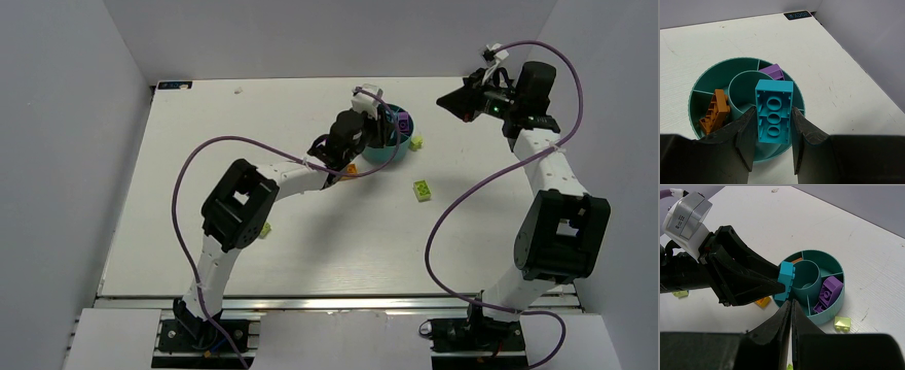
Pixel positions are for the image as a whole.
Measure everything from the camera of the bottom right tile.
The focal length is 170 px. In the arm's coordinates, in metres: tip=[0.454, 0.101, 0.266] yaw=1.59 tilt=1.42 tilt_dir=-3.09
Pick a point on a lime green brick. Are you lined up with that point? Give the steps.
Lime green brick: at (842, 323)
Where the gripper would land, going straight down: (822, 351)
Error right in the image ≈ 0.048 m
Error up in the image ≈ 0.046 m
Image right, in the arm's axes = (cos(yaw), sin(yaw)) = (cos(1.59), sin(1.59)) = (-0.019, 1.000)
Image up, in the arm's axes = (-sin(yaw), cos(yaw)) = (-1.000, -0.019)
Move = error right × image right + error up × image up = 0.048 × (-0.019, 1.000) + 0.046 × (-1.000, -0.019) = (-0.047, 0.047) m
Target = tip + move = (0.454, 0.101) + (-0.047, 0.047) = (0.407, 0.148) m
Distance to move = √((-0.047)² + 0.047²) = 0.066 m
Lined up (within 0.02 m)? 0.066 ≥ 0.02, so no
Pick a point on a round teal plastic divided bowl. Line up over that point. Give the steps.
Round teal plastic divided bowl: at (832, 314)
Where the gripper would land, going straight down: (822, 351)
Error right in the image ≈ 0.030 m
Error up in the image ≈ 0.062 m
Image right, in the arm's axes = (cos(yaw), sin(yaw)) = (cos(1.59), sin(1.59)) = (-0.019, 1.000)
Image up, in the arm's axes = (-sin(yaw), cos(yaw)) = (-1.000, -0.019)
Move = error right × image right + error up × image up = 0.030 × (-0.019, 1.000) + 0.062 × (-1.000, -0.019) = (-0.063, 0.029) m
Target = tip + move = (0.454, 0.101) + (-0.063, 0.029) = (0.391, 0.130) m
Distance to move = √((-0.063)² + 0.029²) = 0.069 m
Lined up already (within 0.02 m)? 0.069 ≥ 0.02, so no
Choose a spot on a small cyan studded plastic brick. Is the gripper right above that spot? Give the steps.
Small cyan studded plastic brick: at (786, 278)
Where the gripper would land, going straight down: (822, 351)
Error right in the image ≈ -0.033 m
Error up in the image ≈ 0.083 m
Image right, in the arm's axes = (cos(yaw), sin(yaw)) = (cos(1.59), sin(1.59)) = (-0.019, 1.000)
Image up, in the arm's axes = (-sin(yaw), cos(yaw)) = (-1.000, -0.019)
Move = error right × image right + error up × image up = -0.033 × (-0.019, 1.000) + 0.083 × (-1.000, -0.019) = (-0.082, -0.035) m
Target = tip + move = (0.454, 0.101) + (-0.082, -0.035) = (0.372, 0.066) m
Distance to move = √((-0.082)² + (-0.035)²) = 0.089 m
Lined up (within 0.02 m)? 0.089 ≥ 0.02, so no
